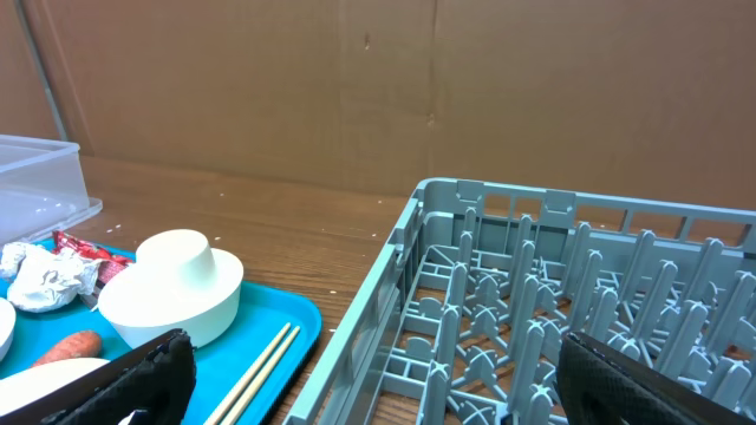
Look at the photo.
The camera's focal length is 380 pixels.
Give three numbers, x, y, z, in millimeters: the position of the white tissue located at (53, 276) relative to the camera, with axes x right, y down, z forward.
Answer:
(-312, 64, 369)
